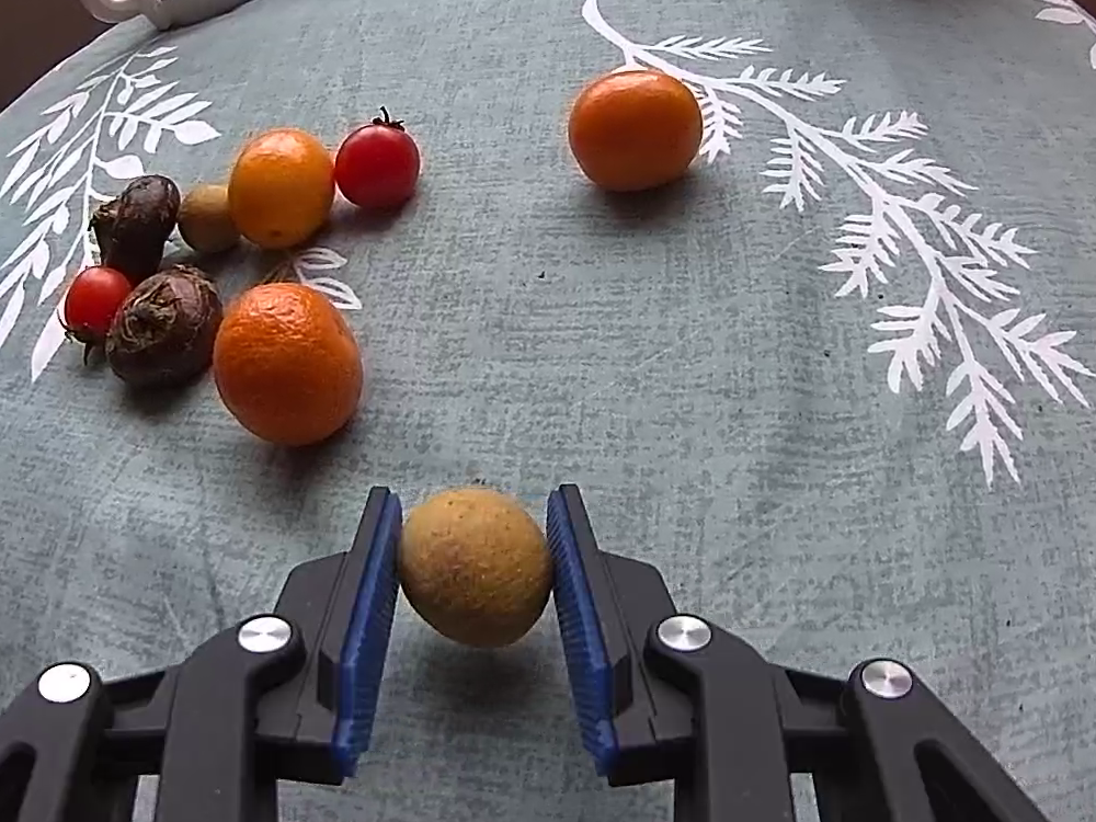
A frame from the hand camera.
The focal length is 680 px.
A gripper closing on the red tomato @ (379, 157) needs an opening of about 0.030 m.
The red tomato @ (379, 157) is at a depth of 0.219 m.
In camera coordinates, the yellowish-tan fruit @ (477, 572) has a depth of 0.102 m.
The yellowish-tan fruit @ (477, 572) and the red tomato @ (379, 157) are 0.155 m apart.
